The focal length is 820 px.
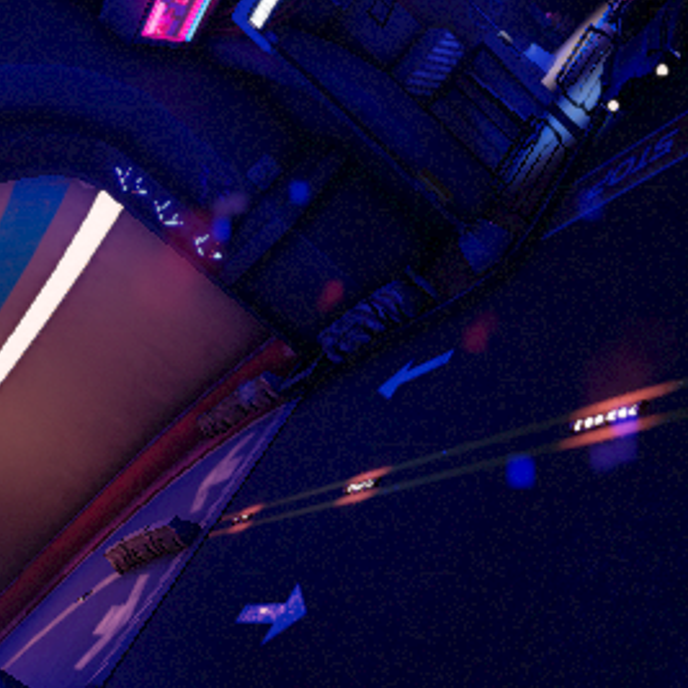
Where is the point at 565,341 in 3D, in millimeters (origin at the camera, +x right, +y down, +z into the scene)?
(3331, -55, 12118)

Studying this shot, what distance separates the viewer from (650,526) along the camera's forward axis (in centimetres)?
772

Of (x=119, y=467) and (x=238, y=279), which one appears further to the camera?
(x=119, y=467)

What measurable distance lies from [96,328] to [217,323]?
20.4 feet

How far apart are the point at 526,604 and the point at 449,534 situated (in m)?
2.50

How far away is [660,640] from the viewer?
263 inches

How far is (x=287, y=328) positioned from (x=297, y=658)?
14.7 m

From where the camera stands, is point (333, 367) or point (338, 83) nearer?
point (338, 83)

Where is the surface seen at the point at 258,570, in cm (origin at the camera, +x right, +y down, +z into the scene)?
(-162, 442, 1652)

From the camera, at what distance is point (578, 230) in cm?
1498

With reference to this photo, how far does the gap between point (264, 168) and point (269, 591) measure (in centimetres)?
1121

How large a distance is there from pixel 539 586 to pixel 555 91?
1946cm

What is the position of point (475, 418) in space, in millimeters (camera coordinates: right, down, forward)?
(2097, 1153, 12904)

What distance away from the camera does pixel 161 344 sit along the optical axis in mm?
31676

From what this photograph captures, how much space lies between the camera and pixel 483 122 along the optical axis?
22072 millimetres

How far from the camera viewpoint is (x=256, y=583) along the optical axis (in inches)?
634

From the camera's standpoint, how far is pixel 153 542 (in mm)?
24987

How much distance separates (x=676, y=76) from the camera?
16.6m

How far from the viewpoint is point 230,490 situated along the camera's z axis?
23221 millimetres

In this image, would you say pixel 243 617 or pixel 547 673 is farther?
pixel 243 617

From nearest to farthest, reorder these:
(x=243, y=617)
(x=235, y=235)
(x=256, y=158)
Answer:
(x=243, y=617)
(x=256, y=158)
(x=235, y=235)

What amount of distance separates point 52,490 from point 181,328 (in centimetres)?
1414

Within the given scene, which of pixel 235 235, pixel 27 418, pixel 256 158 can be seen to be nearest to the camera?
pixel 256 158
